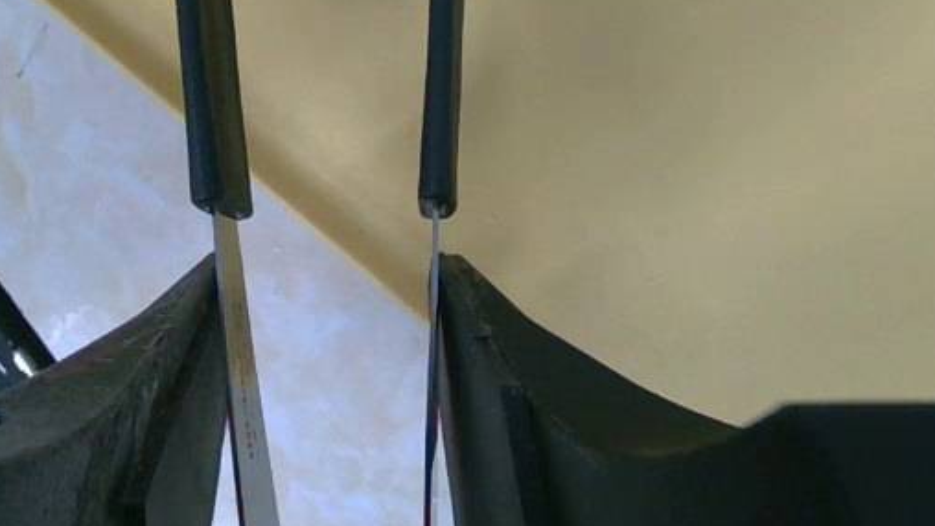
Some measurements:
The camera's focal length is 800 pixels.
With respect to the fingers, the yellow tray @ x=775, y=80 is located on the right.
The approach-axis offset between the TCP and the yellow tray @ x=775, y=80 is 0.06 m.
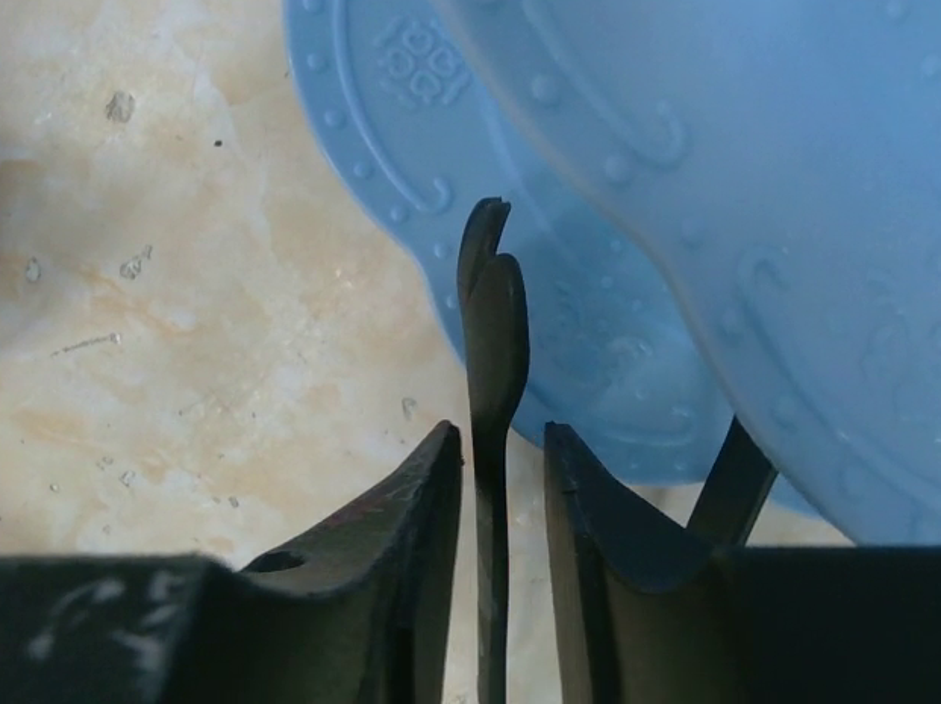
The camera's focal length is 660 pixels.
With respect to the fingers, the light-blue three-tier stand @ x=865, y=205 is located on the right.
